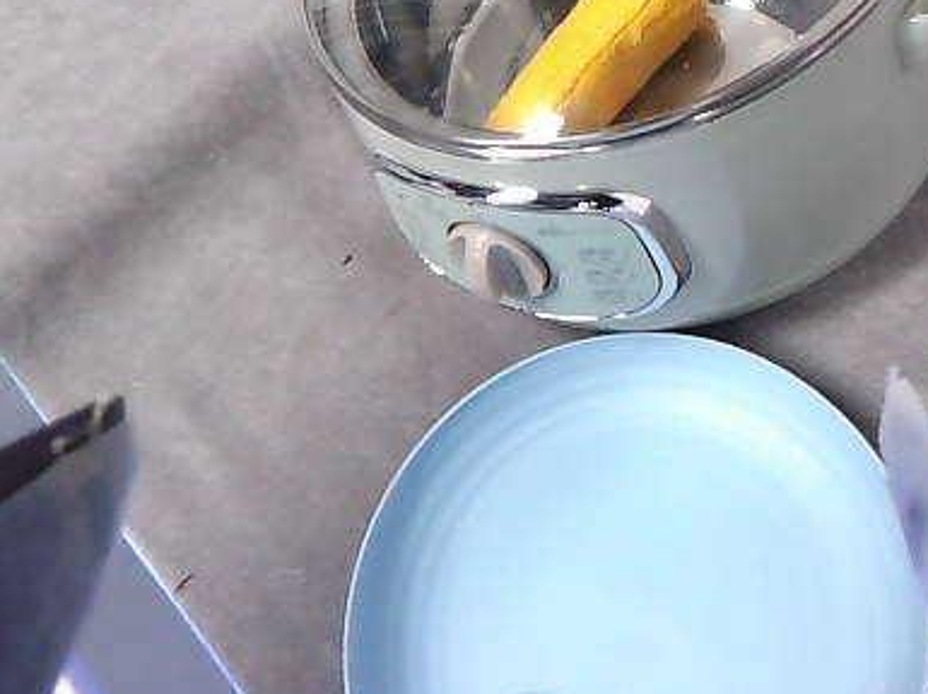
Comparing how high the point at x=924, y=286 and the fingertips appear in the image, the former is higher.
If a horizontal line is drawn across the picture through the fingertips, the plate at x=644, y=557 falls below it.
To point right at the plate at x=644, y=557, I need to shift 0.046 metres to the right and 0.185 metres down.
